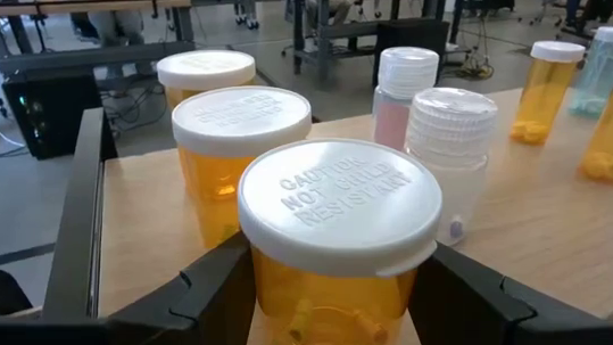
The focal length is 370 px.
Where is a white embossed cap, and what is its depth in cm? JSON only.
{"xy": [340, 198], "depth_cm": 8.0}
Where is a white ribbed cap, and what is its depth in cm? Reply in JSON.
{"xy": [408, 64], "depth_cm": 19.9}
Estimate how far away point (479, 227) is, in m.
0.173
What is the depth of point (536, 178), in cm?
20.9
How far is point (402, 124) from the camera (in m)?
0.209
